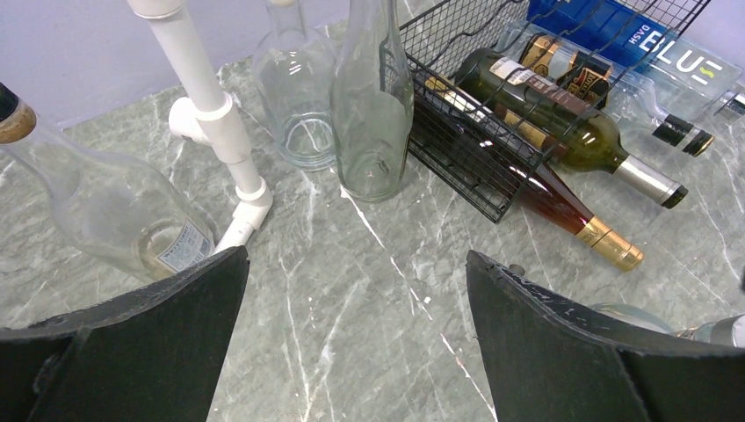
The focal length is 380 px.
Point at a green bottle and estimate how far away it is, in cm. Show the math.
Pixel: (536, 107)
Edge pixels: (464, 61), (679, 201)
Apparent size = √((679 - 464)² + (201 - 61)²) = 257 px
Real size ≈ 29.0 cm
Depth = focal length · real size / apparent size = 380 · 29.0 / 257 = 42.9 cm
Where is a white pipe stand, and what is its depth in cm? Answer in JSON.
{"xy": [203, 119], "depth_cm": 30.2}
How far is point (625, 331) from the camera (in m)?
0.08
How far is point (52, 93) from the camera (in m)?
0.48
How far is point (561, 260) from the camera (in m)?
0.44
